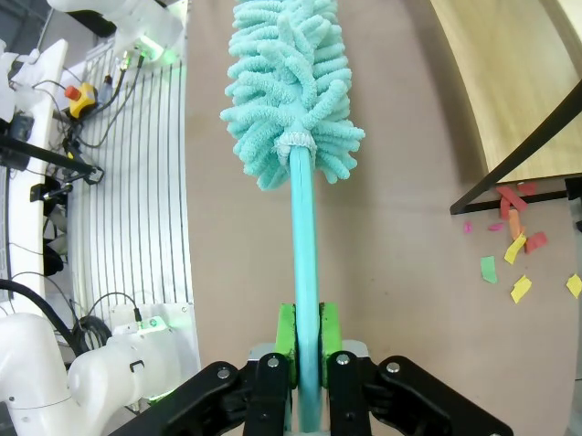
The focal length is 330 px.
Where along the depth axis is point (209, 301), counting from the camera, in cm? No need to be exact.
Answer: 49 centimeters.
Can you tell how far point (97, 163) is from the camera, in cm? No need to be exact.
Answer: 77 centimeters.
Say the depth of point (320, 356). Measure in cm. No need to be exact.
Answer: 12 centimeters.
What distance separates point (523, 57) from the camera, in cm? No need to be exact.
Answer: 26 centimeters.
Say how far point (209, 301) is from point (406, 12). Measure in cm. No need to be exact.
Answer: 58 centimeters.
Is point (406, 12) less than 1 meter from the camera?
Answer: Yep.
